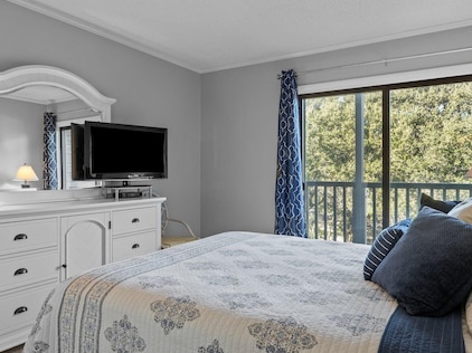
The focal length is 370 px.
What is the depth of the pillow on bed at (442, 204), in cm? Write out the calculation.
Opposite edges: (421, 193), (460, 202)
True span ≈ 21.1 cm
Apparent span = √((460 − 421)² + (202 − 193)²) = 40 px
Distance = focal length × true span ÷ apparent span = 370 × 21.1 ÷ 40 = 195.2 cm
